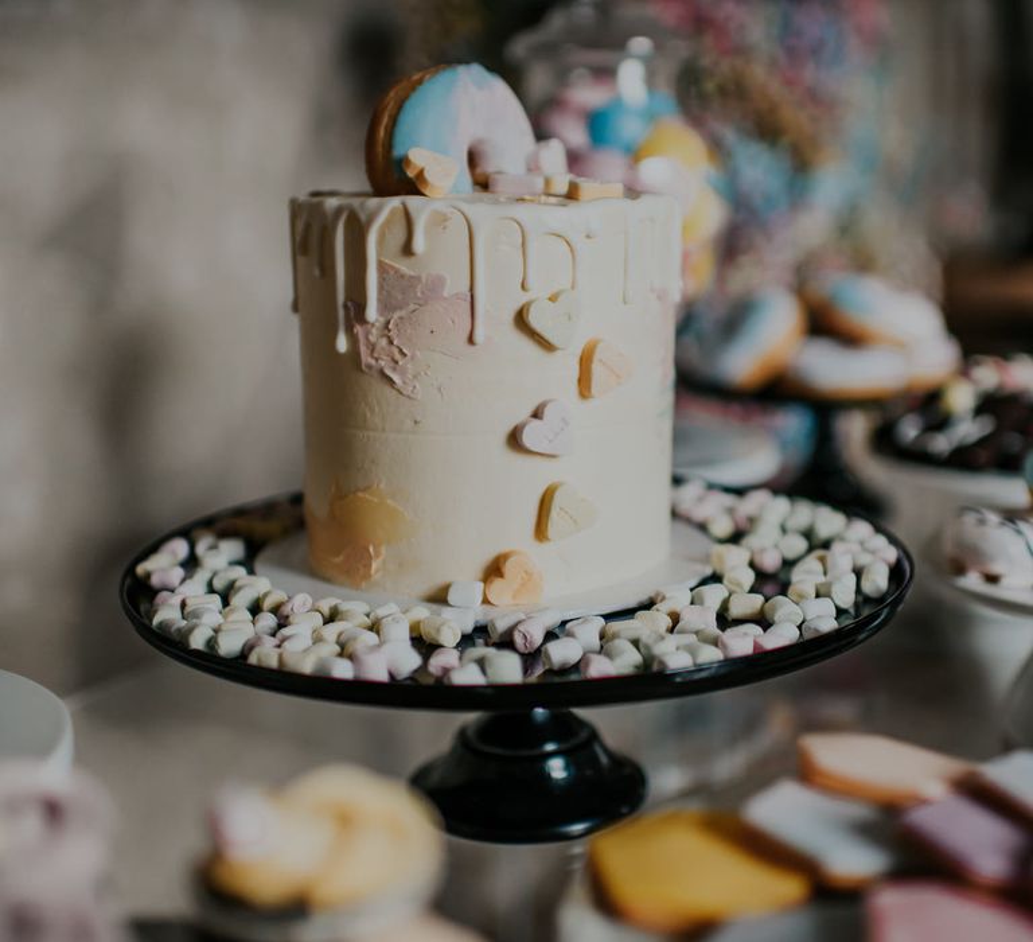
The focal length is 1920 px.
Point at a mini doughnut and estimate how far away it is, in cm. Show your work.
Pixel: (447, 125)
Endpoints: (366, 143), (523, 111)
Size in pixels = sqrt((523 - 366)**2 + (143 - 111)**2) = 160 px
True size ~ 6.3 cm
Distance = focal length * true size / size in pixels = 1920 * 6.3 / 160 = 75.6 cm
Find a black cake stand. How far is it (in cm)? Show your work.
Pixel: (513, 726)
Endpoints: (136, 629), (873, 634)
Size in pixels = sqrt((873 - 136)**2 + (634 - 629)**2) = 737 px
True size ~ 29.4 cm
Distance = focal length * true size / size in pixels = 1920 * 29.4 / 737 = 76.6 cm
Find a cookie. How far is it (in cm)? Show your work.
Pixel: (690, 872)
Endpoints: (591, 861), (809, 883)
Size in pixels = sqrt((809 - 591)**2 + (883 - 861)**2) = 219 px
True size ~ 6.7 cm
Distance = focal length * true size / size in pixels = 1920 * 6.7 / 219 = 58.7 cm
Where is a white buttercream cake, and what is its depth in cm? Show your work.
Pixel: (484, 389)
Endpoints: (480, 195), (492, 599)
Size in pixels = sqrt((492 - 480)**2 + (599 - 195)**2) = 404 px
True size ~ 15.4 cm
Distance = focal length * true size / size in pixels = 1920 * 15.4 / 404 = 73.2 cm
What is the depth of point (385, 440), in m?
0.734
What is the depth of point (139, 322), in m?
0.947
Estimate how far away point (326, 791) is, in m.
0.567
